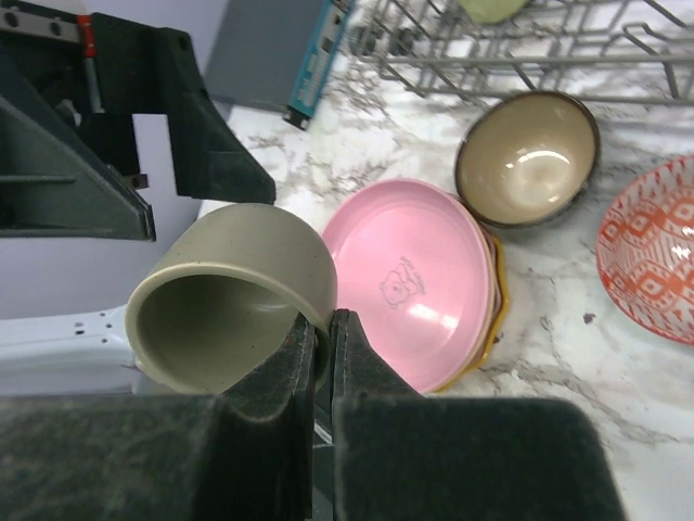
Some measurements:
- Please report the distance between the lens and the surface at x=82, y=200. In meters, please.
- Roughly 0.171 m.
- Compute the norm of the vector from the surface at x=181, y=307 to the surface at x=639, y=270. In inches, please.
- That's roughly 12.1 in.
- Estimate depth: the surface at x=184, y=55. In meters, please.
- I'd estimate 0.253 m.
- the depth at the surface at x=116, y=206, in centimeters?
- Roughly 16.6 cm.
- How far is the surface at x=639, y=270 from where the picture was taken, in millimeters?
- That's 301 mm.
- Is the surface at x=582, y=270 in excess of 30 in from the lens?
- No.
